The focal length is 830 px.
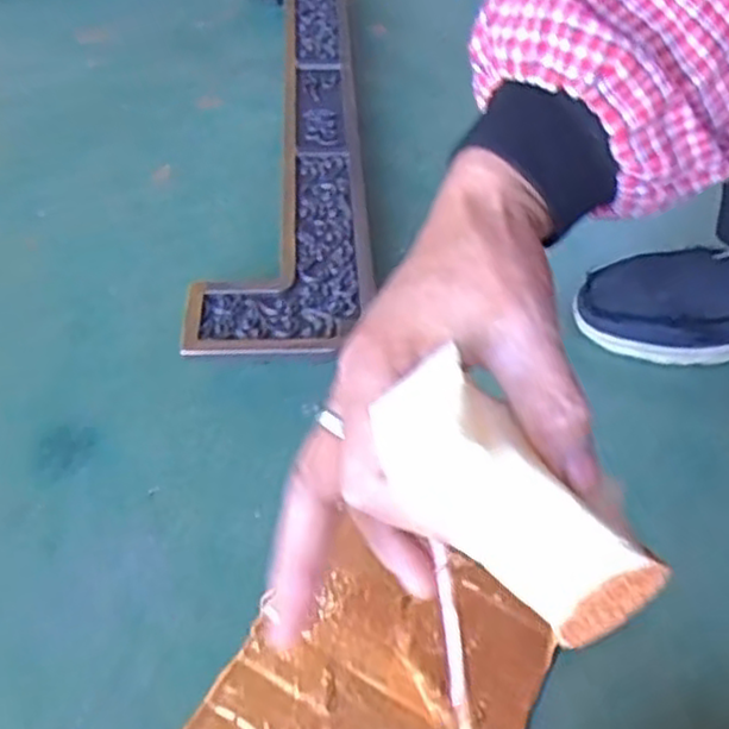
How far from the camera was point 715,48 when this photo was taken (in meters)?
0.283

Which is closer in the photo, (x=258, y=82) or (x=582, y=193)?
(x=582, y=193)

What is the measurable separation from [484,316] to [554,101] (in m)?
0.087

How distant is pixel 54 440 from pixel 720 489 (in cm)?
40.8

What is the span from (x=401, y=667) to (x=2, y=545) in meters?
0.230

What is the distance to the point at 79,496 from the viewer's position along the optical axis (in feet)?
1.658

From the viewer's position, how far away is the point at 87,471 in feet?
1.694

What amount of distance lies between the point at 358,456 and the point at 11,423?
34.7 centimetres

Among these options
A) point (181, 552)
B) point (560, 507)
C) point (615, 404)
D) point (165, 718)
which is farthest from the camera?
point (615, 404)

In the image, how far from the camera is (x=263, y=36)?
83.9cm

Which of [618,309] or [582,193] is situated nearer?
[582,193]

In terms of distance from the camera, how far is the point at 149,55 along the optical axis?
0.824m

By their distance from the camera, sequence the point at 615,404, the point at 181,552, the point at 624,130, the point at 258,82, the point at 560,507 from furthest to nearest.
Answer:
the point at 258,82
the point at 615,404
the point at 181,552
the point at 624,130
the point at 560,507

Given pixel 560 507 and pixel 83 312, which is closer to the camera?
pixel 560 507

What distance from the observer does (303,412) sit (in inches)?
21.47

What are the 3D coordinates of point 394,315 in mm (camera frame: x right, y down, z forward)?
(10, -16, 270)

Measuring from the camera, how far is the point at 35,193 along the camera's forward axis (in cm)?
67.1

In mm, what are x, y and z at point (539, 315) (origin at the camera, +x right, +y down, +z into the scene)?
(53, -15, 254)

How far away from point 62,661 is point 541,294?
0.327m

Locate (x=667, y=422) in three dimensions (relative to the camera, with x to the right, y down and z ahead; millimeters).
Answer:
(198, 36, 562)

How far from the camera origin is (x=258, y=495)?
1.667 ft

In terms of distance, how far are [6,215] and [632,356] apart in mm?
487

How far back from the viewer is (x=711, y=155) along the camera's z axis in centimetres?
30.1
